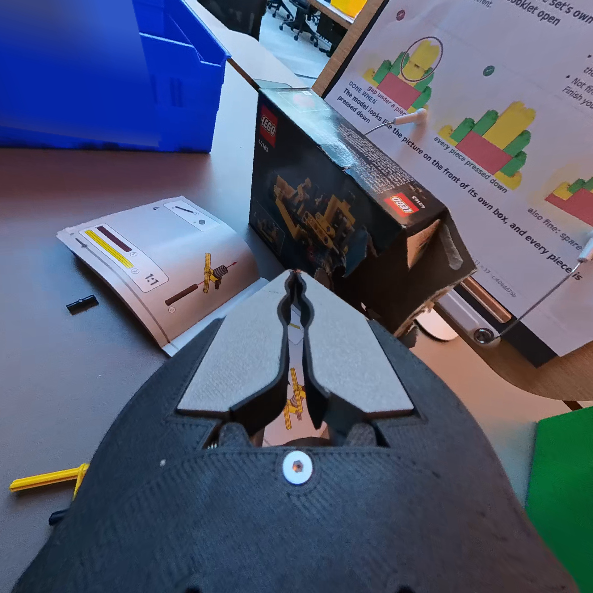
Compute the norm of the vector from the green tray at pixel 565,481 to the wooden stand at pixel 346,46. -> 39.4 cm
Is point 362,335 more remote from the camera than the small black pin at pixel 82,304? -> no
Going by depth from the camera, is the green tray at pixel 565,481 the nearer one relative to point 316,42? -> yes
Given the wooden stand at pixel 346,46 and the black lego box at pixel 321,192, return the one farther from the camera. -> the wooden stand
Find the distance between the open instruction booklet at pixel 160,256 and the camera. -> 17.9 cm
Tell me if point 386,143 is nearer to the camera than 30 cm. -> yes
